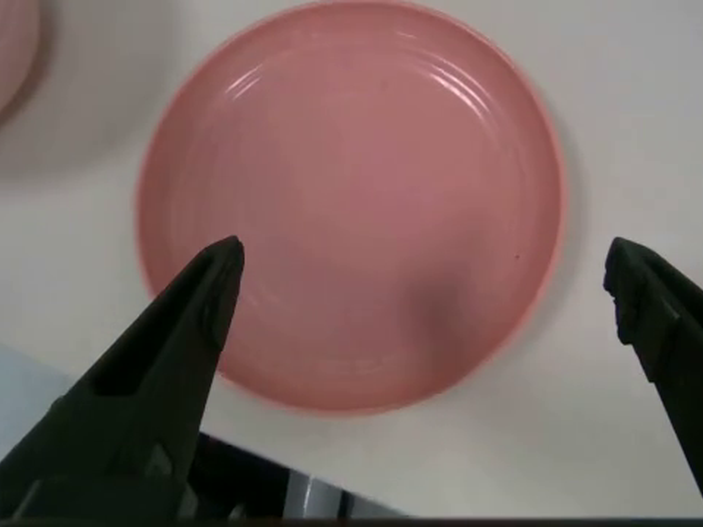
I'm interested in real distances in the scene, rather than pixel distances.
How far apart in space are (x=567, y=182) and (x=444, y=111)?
2.43 inches

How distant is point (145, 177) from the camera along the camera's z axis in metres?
0.21

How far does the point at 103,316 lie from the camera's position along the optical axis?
0.22 metres

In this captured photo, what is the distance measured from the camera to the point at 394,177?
0.21 metres

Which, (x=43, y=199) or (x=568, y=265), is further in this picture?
(x=43, y=199)

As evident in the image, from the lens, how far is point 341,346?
0.20 meters

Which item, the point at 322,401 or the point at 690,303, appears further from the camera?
the point at 322,401

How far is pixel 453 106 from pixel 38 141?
0.655 feet

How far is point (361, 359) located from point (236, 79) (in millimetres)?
143

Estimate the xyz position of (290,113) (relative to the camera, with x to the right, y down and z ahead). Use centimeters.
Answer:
(-2.7, -6.9, 22.3)

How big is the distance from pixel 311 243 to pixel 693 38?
193 mm

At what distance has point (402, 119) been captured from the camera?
211 mm

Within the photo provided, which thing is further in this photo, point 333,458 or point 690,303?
point 333,458

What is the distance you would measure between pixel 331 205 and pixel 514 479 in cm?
13.5

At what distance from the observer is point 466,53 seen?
212mm

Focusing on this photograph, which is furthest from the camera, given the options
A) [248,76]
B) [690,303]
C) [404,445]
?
[248,76]

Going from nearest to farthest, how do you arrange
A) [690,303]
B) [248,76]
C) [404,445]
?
[690,303]
[404,445]
[248,76]

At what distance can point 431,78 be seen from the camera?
214 millimetres

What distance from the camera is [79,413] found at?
0.237 ft

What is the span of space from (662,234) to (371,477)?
0.15 metres

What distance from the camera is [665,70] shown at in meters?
0.20

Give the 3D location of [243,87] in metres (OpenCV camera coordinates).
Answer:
(-0.050, -0.083, 0.231)

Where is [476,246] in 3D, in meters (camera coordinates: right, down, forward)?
(0.052, -0.007, 0.195)
